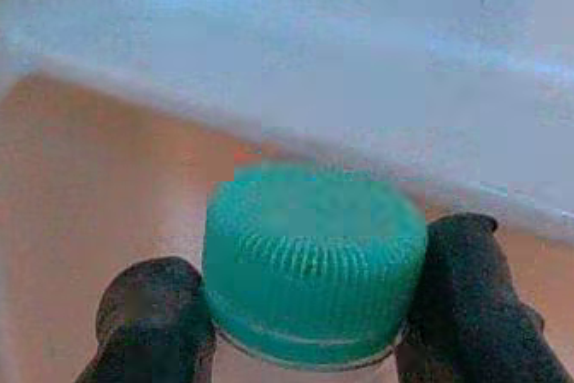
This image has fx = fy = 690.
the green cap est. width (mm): 29
